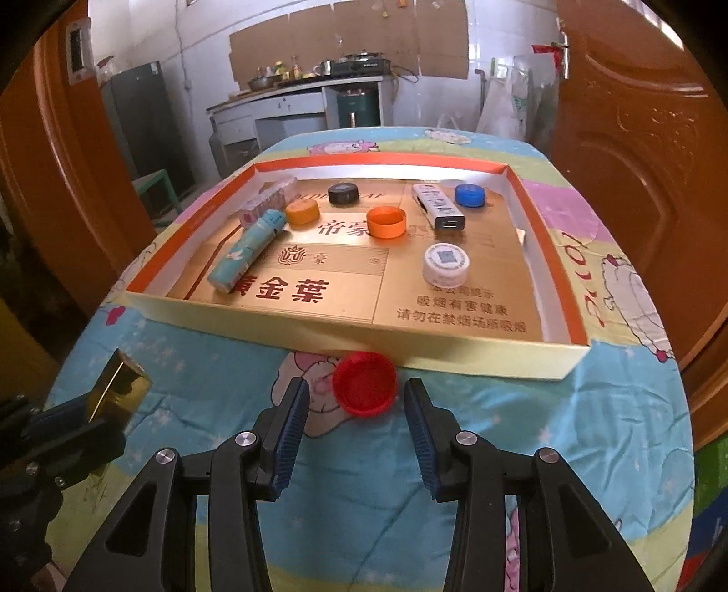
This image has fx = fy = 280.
[request] Is the blue cap near [471, 196] sitting left or right of the black cap near [342, 194] in the photo?
[reply] Right.
[request] With the camera as the reference point, is the red cap near [365, 379] closer or farther than the blue cap near [471, 196]?
[reply] Closer.
[request] Is the red cap near [365, 379] farther from or closer to the camera than the black cap near [342, 194]? State which.
[reply] Closer.
[request] Is the 68 mm finger gap too small to fit the red cap near [365, 379]? Reply YES or NO.
[reply] NO.
[request] To put the red cap near [365, 379] at the black cap near [342, 194], which way in the frame must it move? Answer with up or down.
[reply] Up.
[request] With the red cap near [365, 379] as the reference, is the blue cap near [471, 196] down or up on screen?
[reply] Up.
